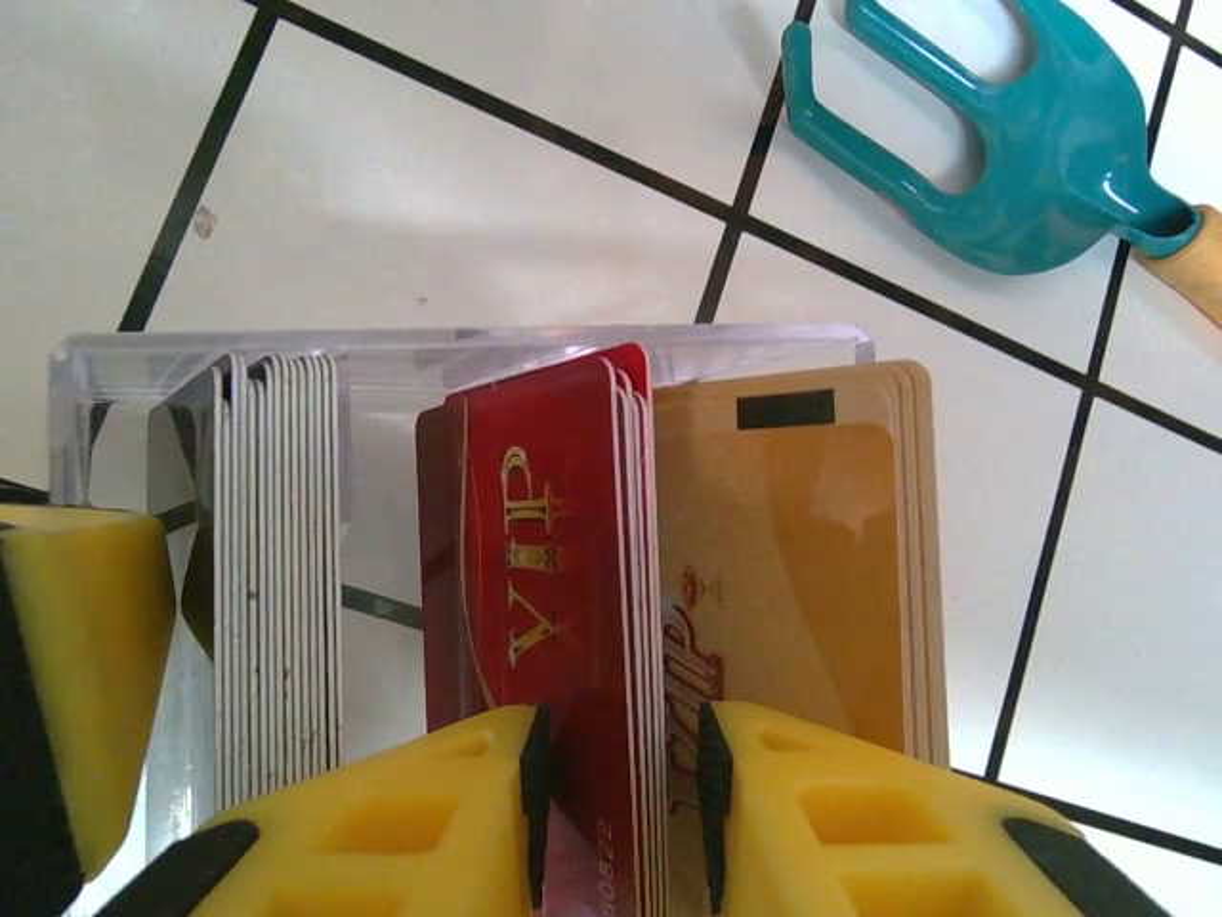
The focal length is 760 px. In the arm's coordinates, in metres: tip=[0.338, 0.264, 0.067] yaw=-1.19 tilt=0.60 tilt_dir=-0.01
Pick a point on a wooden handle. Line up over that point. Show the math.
Wooden handle: pixel (1190, 272)
Going straight down, the gripper lands at: (627, 745)
Error right in the picture ≈ 0.154 m
Error up in the picture ≈ 0.087 m
Picture right, in the arm's axes = (cos(yaw), sin(yaw)) = (cos(-1.19), sin(-1.19)) = (0.372, -0.928)
Picture up, in the arm's axes = (-sin(yaw), cos(yaw)) = (0.928, 0.372)
Move = error right × picture right + error up × picture up = 0.154 × (0.372, -0.928) + 0.087 × (0.928, 0.372) = (0.138, -0.111) m
Goal = tip + move = (0.338, 0.264) + (0.138, -0.111) = (0.476, 0.153) m
Distance to move = √(0.138² + (-0.111)²) = 0.177 m
Already lined up (within 0.02 m)? 0.177 ≥ 0.02, so no
